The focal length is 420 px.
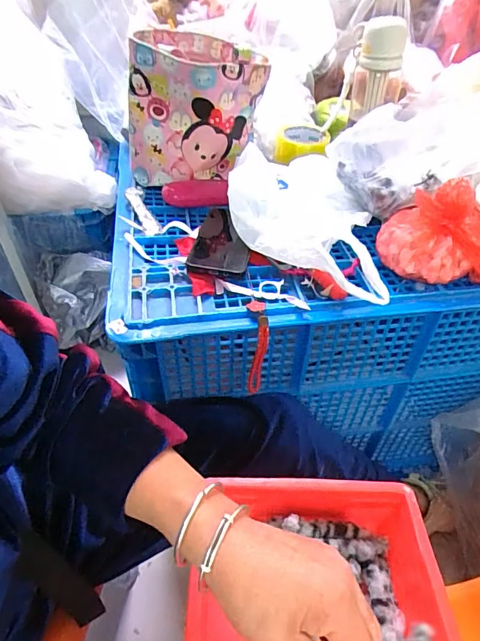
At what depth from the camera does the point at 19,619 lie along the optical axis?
1.190 feet

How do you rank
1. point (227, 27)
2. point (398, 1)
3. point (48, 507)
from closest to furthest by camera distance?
point (48, 507) → point (227, 27) → point (398, 1)

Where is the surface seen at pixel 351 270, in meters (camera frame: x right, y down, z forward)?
(0.147, -0.066, 0.561)

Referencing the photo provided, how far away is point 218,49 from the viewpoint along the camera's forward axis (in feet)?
2.252

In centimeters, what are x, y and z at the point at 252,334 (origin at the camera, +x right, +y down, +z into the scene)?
(1.5, 1.7, 53.4)

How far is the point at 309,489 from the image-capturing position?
0.462 metres

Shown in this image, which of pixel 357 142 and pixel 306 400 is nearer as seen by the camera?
pixel 357 142

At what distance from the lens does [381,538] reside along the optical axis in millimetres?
482

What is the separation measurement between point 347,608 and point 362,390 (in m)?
0.424

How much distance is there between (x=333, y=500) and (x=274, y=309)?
0.230 meters

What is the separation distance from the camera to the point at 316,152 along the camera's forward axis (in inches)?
28.12

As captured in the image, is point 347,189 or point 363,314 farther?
point 347,189

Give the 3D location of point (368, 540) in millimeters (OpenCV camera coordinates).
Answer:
(149, 253, 478)

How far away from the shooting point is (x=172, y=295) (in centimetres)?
53.1

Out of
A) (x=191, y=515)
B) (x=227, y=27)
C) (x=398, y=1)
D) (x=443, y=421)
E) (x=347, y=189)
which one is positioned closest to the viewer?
(x=191, y=515)

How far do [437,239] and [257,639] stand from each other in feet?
1.550

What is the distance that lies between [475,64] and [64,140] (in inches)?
30.93

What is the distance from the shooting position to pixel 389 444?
0.788m

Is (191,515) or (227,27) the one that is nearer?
(191,515)

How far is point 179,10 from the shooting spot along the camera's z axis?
2.795 ft

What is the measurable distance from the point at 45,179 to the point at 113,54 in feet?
0.923

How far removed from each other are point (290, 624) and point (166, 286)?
38.8cm

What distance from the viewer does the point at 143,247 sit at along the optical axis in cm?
61.4
